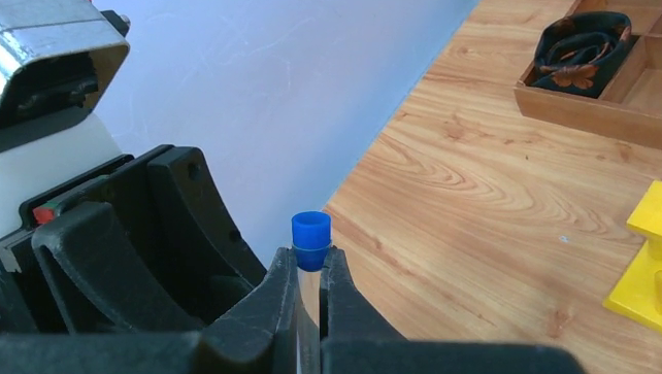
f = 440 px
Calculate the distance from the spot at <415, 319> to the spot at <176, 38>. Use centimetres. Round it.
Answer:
38 cm.
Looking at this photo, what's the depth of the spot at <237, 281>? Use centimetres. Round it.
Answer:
17 cm.
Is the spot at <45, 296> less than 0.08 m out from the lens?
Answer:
No.
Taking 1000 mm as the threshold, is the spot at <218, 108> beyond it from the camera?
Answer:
No.
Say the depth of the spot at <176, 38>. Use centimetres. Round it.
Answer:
47 cm.
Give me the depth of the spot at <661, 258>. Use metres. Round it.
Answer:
0.35 m.
